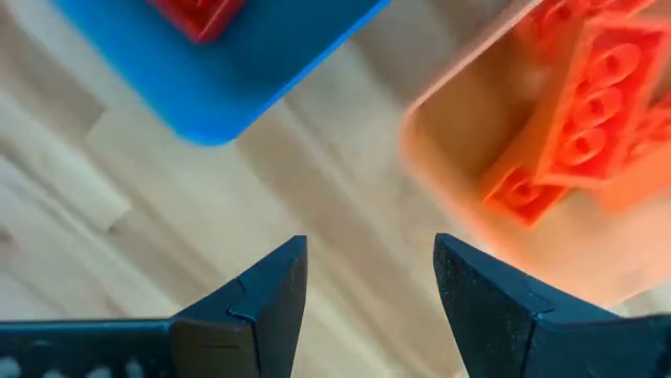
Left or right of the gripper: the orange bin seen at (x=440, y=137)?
right

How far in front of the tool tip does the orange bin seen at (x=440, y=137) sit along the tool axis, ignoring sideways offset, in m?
0.098 m

